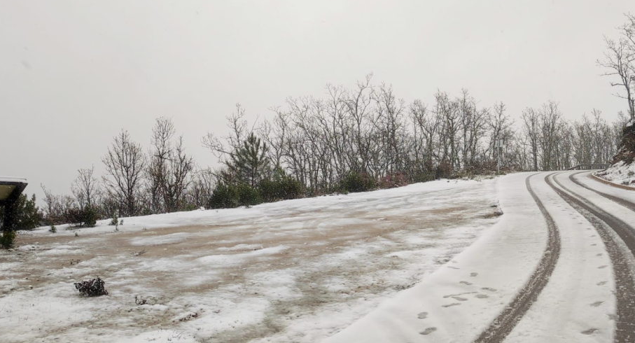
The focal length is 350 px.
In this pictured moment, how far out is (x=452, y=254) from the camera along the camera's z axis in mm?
4960

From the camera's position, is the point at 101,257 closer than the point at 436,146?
Yes

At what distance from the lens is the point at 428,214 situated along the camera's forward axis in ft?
30.3

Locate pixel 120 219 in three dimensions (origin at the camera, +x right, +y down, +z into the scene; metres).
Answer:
(-6.64, 1.61, 11.54)

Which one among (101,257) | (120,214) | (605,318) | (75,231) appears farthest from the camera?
(120,214)

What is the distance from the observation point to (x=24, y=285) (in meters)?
4.07

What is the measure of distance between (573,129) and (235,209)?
70115mm

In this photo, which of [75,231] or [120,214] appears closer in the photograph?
[75,231]

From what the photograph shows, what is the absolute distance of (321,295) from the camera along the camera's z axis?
3660mm

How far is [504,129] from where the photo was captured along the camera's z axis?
176 ft

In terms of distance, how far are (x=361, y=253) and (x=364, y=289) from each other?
1.63 meters

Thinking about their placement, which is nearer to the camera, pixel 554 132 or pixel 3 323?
pixel 3 323

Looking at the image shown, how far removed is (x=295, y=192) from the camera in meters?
18.2

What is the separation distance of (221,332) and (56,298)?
6.99 ft

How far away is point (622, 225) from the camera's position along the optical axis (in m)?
6.00

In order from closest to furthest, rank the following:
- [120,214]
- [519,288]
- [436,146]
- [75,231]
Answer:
[519,288], [75,231], [120,214], [436,146]

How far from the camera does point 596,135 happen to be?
58.0 metres

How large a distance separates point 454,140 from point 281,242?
45797 mm

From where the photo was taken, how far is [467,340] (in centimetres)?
245

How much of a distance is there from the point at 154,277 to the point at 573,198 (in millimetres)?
11152

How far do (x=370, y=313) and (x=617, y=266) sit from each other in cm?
275

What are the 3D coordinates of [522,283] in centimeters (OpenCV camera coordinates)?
(196, 108, 350)

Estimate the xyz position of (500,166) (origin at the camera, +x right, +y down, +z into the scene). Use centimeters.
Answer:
(1802, -46, 3574)
